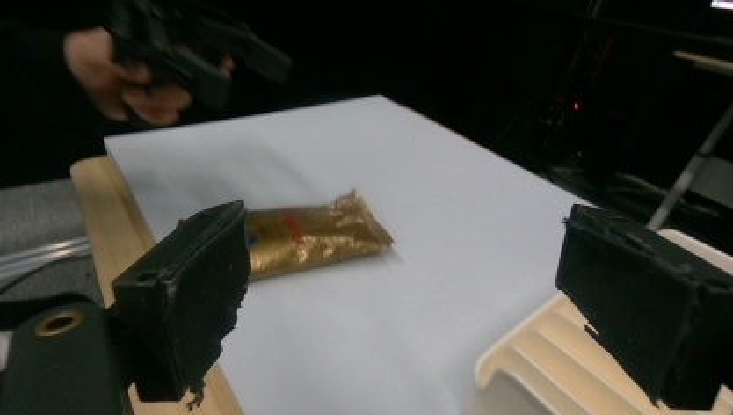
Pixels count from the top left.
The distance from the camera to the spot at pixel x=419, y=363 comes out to 29.4 centimeters.
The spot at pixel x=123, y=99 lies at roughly 30.9 centimeters from the camera.
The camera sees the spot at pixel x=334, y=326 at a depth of 31.5 centimeters.
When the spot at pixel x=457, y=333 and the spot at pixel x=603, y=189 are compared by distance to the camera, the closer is the spot at pixel x=457, y=333.
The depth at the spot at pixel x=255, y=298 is 33.0 centimeters.
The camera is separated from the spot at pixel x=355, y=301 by 33.9 centimeters.
